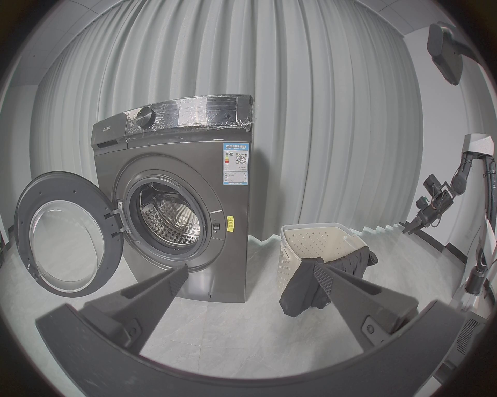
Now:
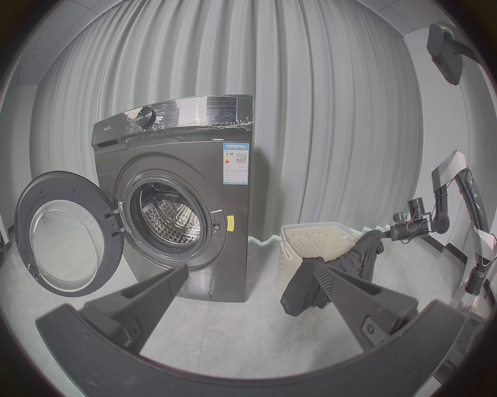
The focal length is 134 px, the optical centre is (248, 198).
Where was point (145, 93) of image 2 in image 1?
[145, 94]
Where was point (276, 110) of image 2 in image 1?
[275, 110]
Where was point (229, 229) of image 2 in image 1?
[229, 229]
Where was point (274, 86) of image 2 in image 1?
[274, 86]
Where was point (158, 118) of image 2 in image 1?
[157, 118]
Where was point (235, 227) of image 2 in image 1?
[235, 228]
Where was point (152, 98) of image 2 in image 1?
[152, 98]
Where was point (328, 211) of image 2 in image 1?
[328, 211]
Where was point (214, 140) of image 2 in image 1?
[214, 140]
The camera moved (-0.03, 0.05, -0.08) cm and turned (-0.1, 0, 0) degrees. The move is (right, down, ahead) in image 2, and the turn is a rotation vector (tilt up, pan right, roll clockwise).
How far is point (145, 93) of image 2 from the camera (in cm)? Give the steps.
Match in image 1: (145, 94)
Lens distortion: too large to triangulate
Depth ≈ 66.5 cm
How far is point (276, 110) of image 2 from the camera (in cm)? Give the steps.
Match in image 1: (275, 110)
Lens distortion: too large to triangulate
Depth ≈ 75.5 cm
